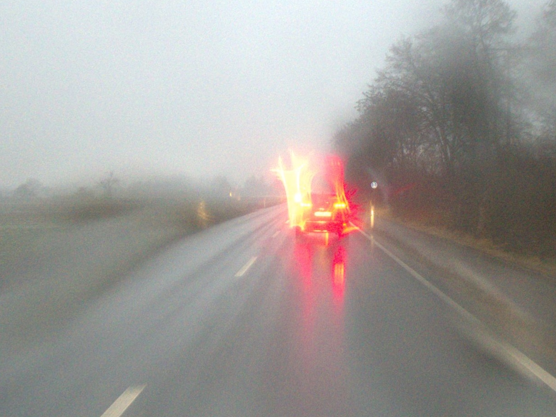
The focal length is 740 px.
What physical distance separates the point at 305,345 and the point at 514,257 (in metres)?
15.4

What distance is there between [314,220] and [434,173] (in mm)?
18797

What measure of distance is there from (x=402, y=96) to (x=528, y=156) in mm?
20710

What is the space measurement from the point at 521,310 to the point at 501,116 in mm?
35651

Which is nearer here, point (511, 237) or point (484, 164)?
point (511, 237)

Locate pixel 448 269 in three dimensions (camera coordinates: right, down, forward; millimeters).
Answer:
(3723, 1268, 15904)

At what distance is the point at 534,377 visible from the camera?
21.2 ft

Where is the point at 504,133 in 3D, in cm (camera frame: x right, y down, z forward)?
(1419, -446, 4532)

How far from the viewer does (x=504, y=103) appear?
145 feet

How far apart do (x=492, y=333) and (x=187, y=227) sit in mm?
26004

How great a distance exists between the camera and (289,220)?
23.0 metres

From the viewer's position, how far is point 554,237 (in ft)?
71.1

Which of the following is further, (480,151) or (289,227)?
(480,151)

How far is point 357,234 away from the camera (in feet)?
75.2

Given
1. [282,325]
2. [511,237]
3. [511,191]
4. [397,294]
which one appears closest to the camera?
[282,325]

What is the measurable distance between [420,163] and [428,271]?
26.4 m

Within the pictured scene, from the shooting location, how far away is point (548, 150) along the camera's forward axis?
72.6 feet

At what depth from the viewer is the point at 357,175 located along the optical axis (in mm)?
76317

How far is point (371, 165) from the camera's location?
76.1 meters

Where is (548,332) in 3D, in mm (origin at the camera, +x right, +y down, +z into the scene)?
(3412, 1496, 9116)

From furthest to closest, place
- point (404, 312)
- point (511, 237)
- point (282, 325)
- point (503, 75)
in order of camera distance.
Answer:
1. point (503, 75)
2. point (511, 237)
3. point (404, 312)
4. point (282, 325)

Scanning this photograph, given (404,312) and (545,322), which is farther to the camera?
(545,322)

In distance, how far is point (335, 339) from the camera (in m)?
7.78
